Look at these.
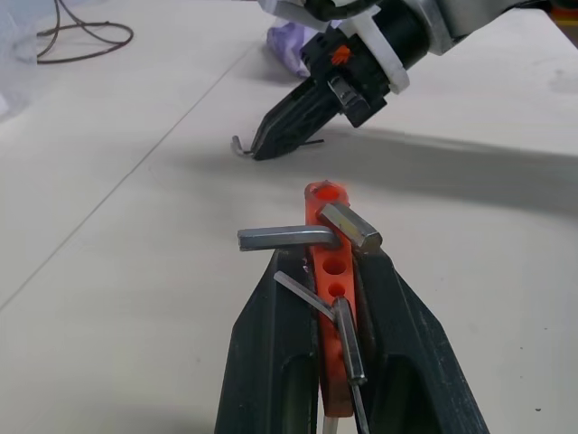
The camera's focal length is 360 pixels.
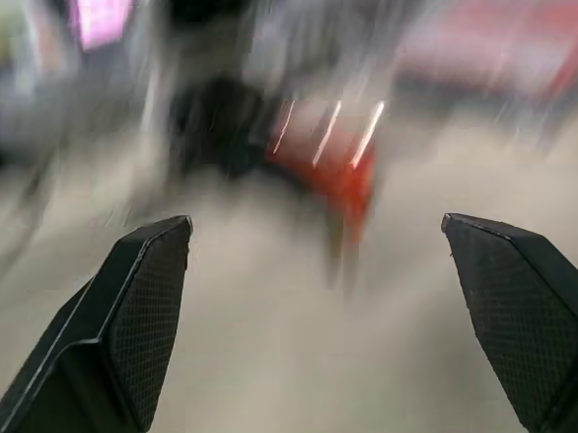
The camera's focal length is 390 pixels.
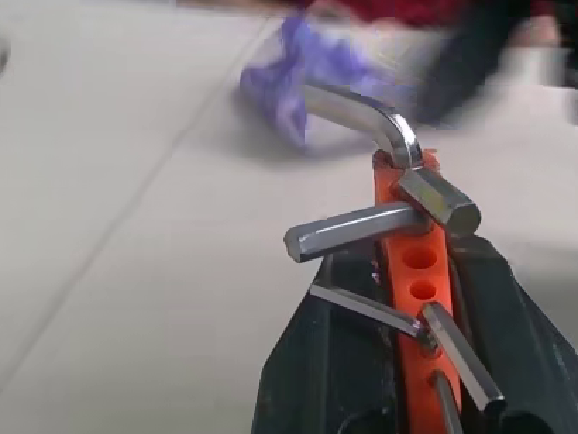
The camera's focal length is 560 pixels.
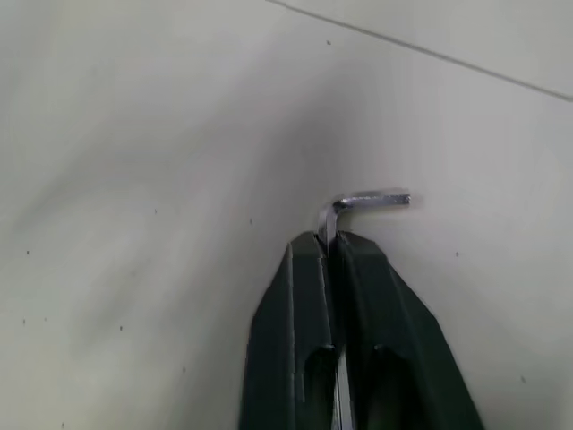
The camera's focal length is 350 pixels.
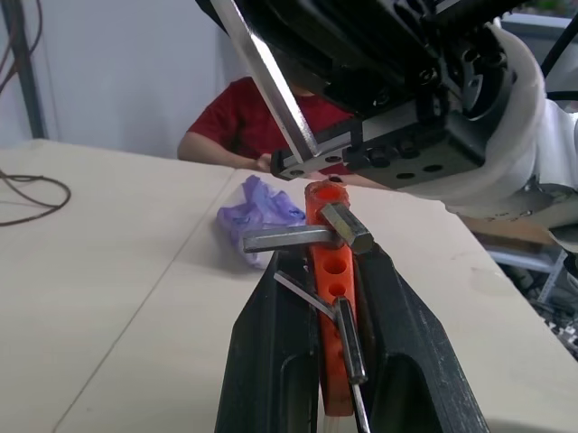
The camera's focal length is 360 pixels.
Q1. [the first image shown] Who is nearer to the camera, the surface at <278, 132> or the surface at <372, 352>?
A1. the surface at <372, 352>

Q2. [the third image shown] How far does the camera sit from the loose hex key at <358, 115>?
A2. 3.5 inches

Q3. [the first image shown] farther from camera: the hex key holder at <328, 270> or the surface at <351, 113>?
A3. the surface at <351, 113>

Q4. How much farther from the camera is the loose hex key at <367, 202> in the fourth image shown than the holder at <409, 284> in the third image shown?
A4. 1.2 inches

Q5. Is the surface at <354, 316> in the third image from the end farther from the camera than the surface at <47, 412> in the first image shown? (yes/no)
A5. no

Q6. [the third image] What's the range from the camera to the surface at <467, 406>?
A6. 2.5 inches

